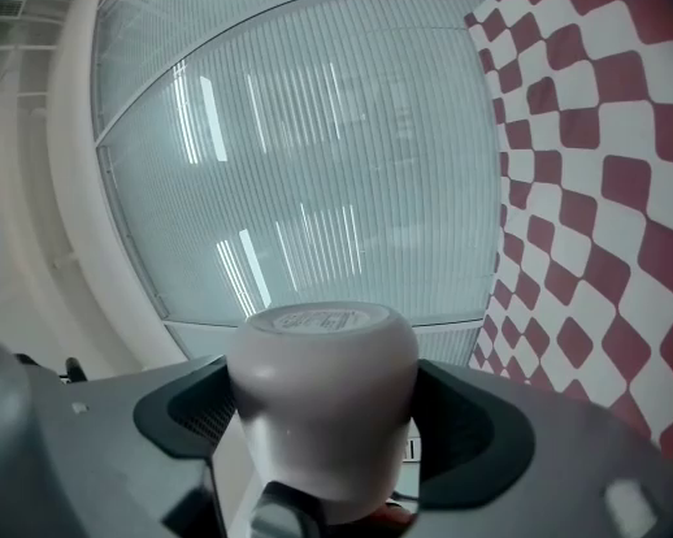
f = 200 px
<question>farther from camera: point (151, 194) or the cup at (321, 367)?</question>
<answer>Point (151, 194).</answer>
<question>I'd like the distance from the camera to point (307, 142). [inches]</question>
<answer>Approx. 19.9 inches.</answer>
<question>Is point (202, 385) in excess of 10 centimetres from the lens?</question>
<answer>No.</answer>
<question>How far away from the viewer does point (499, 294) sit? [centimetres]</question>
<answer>Approx. 56.6 centimetres.</answer>
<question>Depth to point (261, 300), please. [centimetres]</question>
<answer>Approx. 77.4 centimetres.</answer>
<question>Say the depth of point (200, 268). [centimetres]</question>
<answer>Approx. 76.0 centimetres.</answer>
